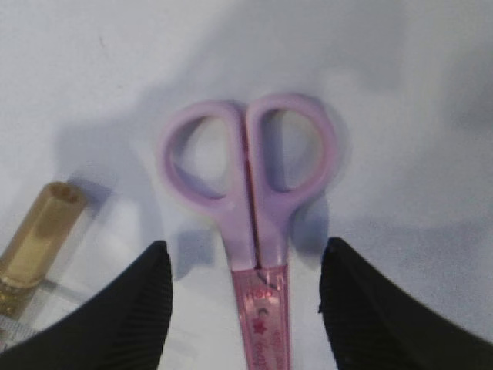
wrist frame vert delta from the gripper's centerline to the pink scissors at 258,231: 7 millimeters up.
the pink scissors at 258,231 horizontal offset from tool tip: 4 millimeters to the right.
